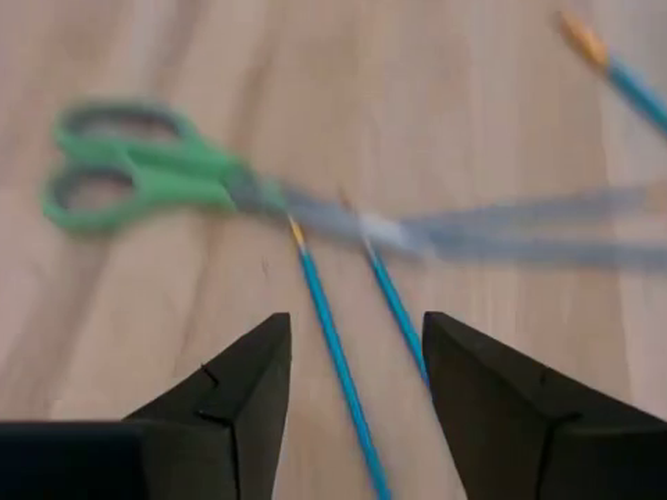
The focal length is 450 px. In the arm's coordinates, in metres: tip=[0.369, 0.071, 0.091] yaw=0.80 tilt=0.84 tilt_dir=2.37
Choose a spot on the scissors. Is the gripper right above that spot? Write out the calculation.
Scissors: at (186, 177)
Where the gripper would land: (338, 394)
Gap right in the picture ≈ -0.071 m
Gap up in the picture ≈ 0.097 m
Picture right, in the arm's axes = (cos(yaw), sin(yaw)) = (cos(0.80), sin(0.80)) = (0.697, 0.717)
Picture up, in the arm's axes = (-sin(yaw), cos(yaw)) = (-0.717, 0.697)
Move = gap right * picture right + gap up * picture up = -0.071 * (0.697, 0.717) + 0.097 * (-0.717, 0.697) = (-0.119, 0.017) m
Target = tip + move = (0.369, 0.071) + (-0.119, 0.017) = (0.250, 0.088) m
Distance to move = sqrt((-0.119)^2 + 0.017^2) = 0.120 m
Lined up (within 0.02 m)? 0.120 >= 0.02, so no
